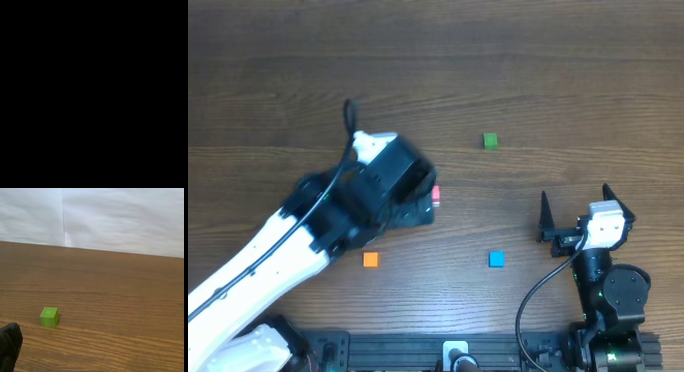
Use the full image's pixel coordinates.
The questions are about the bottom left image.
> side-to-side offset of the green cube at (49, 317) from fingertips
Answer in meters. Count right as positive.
-0.108
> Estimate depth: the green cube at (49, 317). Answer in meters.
0.304
